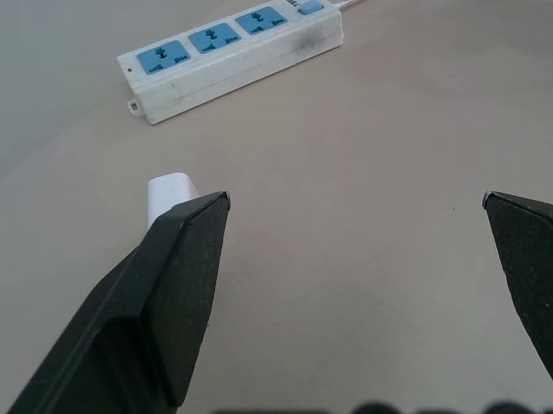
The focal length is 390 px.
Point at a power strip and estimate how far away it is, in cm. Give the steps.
Pixel: (182, 71)
Edges: (133, 91), (340, 14)
Size in pixels = √((340 - 133)² + (91 - 14)²) = 221 px
Real size ≈ 16.2 cm
Distance from the camera = focal length × real size / size in pixels = 390 × 16.2 / 221 = 28.6 cm
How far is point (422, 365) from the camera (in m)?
0.163
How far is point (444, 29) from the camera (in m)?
0.321
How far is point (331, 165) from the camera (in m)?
0.239
